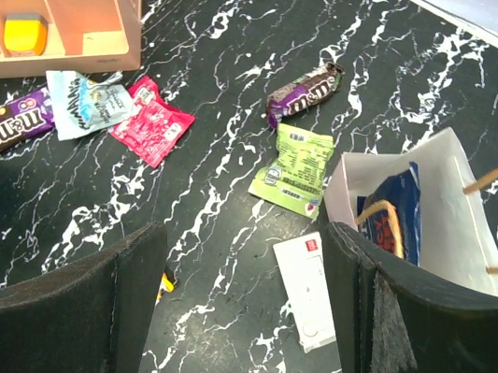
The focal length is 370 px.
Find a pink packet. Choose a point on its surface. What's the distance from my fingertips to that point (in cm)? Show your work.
Where the fingertips would meet: pixel (245, 228), depth: about 14.9 cm
Pink packet: pixel (150, 134), depth: about 47.3 cm
Forward = object depth - fingertip depth = 47.3 - 14.9 = 32.4 cm
Right of the fingertips: about -13.9 cm
Down from the fingertips: about -8.4 cm
Distance = sqrt(forward^2 + right^2 + down^2) = sqrt(32.4^2 + (-13.9)^2 + (-8.4)^2) = 36.2 cm
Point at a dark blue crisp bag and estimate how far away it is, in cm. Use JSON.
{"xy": [400, 190], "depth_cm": 30.1}
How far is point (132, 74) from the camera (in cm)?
50.1
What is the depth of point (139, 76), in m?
0.50
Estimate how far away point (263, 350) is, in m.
0.43
